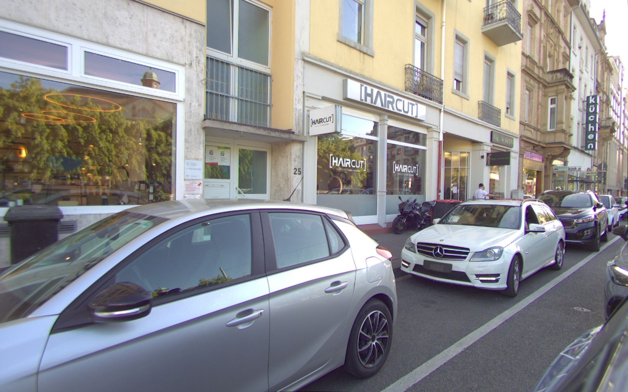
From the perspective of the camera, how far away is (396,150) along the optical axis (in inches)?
593

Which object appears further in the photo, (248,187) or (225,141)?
(248,187)

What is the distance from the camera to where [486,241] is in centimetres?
486

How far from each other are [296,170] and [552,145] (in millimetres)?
20891

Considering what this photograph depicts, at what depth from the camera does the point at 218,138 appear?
7.40 metres

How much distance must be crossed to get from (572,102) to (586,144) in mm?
7102

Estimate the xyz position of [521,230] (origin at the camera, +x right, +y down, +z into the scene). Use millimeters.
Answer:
(3454, 599, 5300)

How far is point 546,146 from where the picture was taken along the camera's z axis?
836 inches

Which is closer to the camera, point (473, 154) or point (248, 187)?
point (248, 187)

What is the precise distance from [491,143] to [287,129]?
40.0 feet

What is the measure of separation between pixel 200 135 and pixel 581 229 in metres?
9.93

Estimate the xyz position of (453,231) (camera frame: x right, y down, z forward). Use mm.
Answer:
(2363, 628, 5352)

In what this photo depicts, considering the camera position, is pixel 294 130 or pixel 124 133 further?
pixel 124 133

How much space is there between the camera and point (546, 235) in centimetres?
580

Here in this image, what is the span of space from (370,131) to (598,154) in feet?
124

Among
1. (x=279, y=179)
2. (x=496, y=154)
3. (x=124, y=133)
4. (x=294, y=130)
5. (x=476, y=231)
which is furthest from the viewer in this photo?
(x=496, y=154)

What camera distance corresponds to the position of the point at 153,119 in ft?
25.6

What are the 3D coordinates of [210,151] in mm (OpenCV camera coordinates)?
(-2218, -874, 7278)

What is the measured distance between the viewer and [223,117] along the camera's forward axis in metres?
7.44

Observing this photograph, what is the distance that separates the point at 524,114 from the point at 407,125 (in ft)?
38.0

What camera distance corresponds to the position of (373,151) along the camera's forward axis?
10.1 meters

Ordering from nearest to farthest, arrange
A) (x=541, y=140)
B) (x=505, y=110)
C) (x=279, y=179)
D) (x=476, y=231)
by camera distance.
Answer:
(x=476, y=231) → (x=279, y=179) → (x=505, y=110) → (x=541, y=140)

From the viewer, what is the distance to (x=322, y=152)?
50.5 feet
